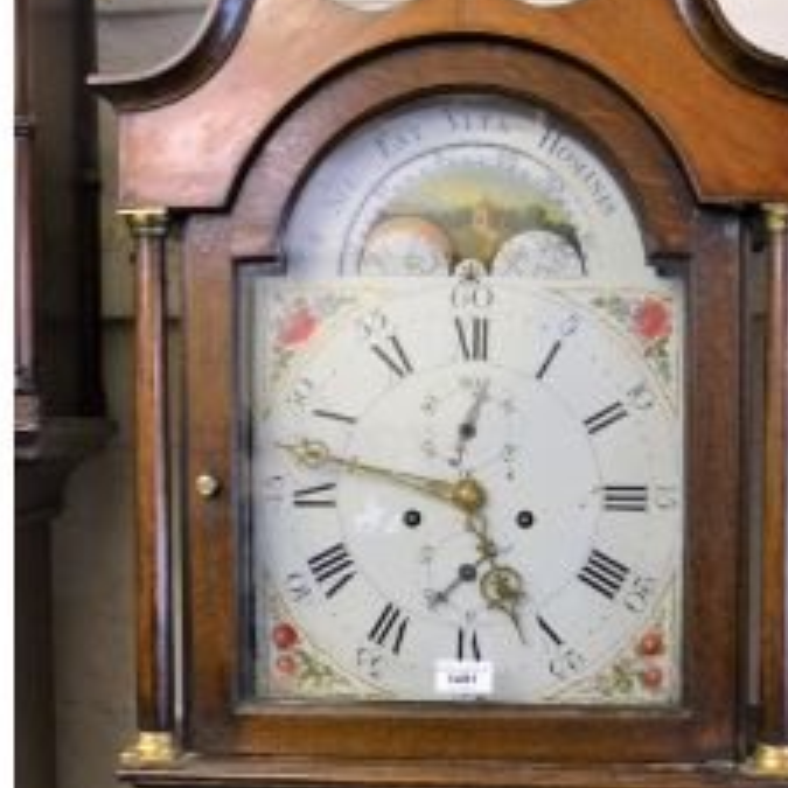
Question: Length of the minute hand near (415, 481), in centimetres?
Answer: The span of the minute hand near (415, 481) along its longest direction is 16.0 cm.

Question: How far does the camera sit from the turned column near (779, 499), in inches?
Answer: From the viewpoint of this photo, the turned column near (779, 499) is 56.0 in away.

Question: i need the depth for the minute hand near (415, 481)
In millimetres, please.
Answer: The minute hand near (415, 481) sits 1445 mm from the camera.

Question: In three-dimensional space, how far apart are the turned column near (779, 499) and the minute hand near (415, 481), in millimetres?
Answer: A straight line from the turned column near (779, 499) to the minute hand near (415, 481) would be 281 mm long.

